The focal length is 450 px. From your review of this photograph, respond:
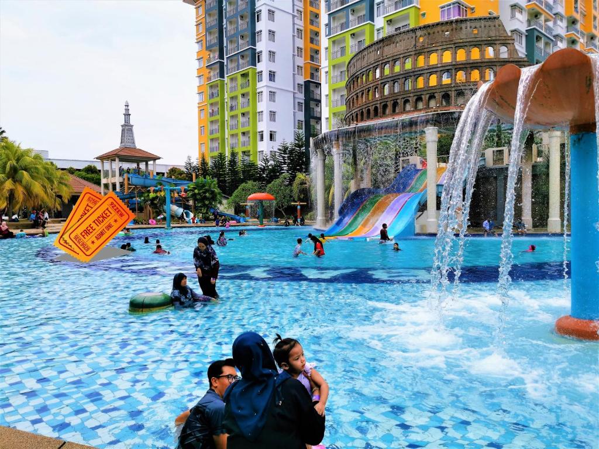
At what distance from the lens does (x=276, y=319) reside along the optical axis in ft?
25.1

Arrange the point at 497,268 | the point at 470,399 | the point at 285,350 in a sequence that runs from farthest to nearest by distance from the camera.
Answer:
the point at 497,268 > the point at 470,399 > the point at 285,350

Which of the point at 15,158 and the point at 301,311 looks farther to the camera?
the point at 15,158

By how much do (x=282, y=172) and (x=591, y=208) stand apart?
46.5 m

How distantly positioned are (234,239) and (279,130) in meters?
35.6

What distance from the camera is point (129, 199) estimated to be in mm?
40562

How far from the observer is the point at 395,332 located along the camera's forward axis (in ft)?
22.1

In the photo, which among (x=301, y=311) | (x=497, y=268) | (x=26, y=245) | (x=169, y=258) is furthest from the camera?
(x=26, y=245)

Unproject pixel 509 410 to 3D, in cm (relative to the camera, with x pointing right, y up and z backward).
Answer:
(198, -175, -424)

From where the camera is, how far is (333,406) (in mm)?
4418

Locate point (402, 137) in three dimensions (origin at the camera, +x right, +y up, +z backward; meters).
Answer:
(6.48, 5.45, -28.16)

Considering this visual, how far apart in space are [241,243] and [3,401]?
18193 millimetres

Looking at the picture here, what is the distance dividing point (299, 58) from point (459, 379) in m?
60.3

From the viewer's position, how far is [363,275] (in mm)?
12086

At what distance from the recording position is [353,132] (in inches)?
1020

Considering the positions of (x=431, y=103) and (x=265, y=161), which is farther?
(x=265, y=161)

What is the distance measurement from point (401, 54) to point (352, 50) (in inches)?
557

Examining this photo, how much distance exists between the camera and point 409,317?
7.61 meters

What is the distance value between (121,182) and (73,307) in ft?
145

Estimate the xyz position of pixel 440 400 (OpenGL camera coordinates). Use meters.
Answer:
(1.41, -1.76, -4.48)

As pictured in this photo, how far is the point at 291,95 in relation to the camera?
59562mm

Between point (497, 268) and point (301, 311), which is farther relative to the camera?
point (497, 268)

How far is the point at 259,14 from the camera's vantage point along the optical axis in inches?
2238
